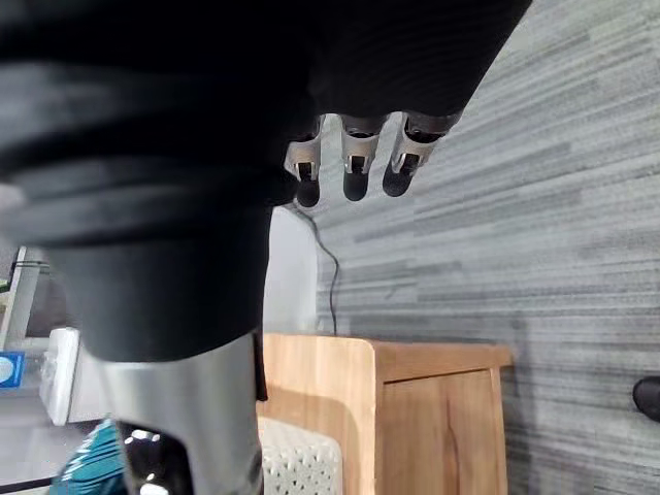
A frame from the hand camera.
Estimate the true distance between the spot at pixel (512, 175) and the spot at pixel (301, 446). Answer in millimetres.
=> Estimated: 669 millimetres.
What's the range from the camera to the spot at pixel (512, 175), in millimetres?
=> About 668 millimetres.
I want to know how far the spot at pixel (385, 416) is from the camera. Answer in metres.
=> 0.326 metres or so.
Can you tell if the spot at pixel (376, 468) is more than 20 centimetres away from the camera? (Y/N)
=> Y
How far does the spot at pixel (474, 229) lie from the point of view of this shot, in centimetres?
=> Maybe 70.4 centimetres.
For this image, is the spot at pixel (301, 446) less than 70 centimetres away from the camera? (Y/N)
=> Y
